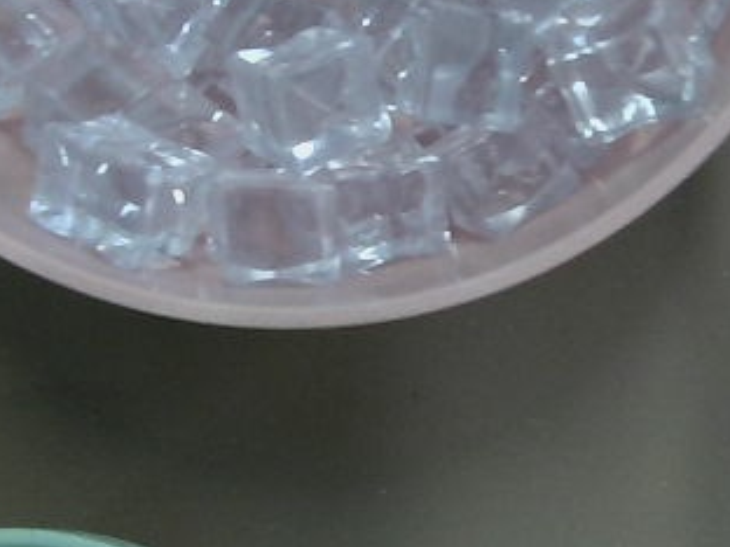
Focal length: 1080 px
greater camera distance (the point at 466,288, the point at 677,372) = point at 677,372
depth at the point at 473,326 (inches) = 11.0
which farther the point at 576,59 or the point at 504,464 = point at 504,464
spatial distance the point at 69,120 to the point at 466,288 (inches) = 3.7
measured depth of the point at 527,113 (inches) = 8.4
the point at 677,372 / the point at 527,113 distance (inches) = 3.9
